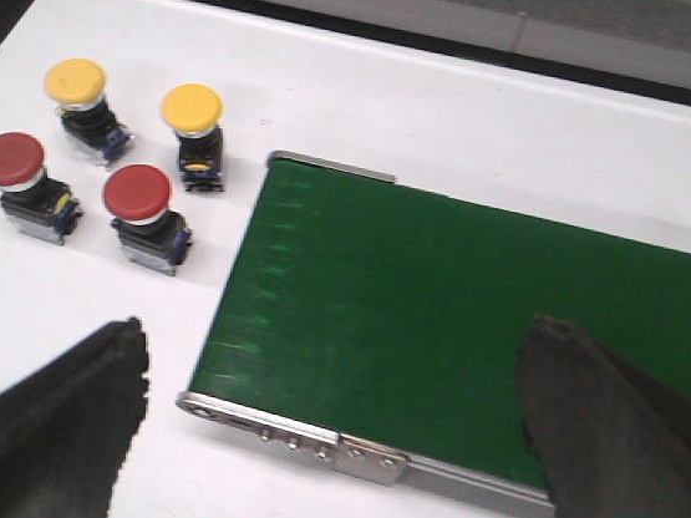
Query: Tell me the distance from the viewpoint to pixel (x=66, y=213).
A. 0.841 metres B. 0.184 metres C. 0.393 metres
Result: C. 0.393 metres
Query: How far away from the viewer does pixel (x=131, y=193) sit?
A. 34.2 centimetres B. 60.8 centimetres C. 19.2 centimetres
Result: A. 34.2 centimetres
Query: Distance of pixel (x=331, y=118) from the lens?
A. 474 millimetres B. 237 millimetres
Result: A. 474 millimetres
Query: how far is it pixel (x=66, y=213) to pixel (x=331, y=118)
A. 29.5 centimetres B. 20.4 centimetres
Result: B. 20.4 centimetres
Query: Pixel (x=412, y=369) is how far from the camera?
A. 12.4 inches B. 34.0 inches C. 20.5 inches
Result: A. 12.4 inches
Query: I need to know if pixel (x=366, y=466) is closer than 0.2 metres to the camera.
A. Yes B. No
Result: B. No
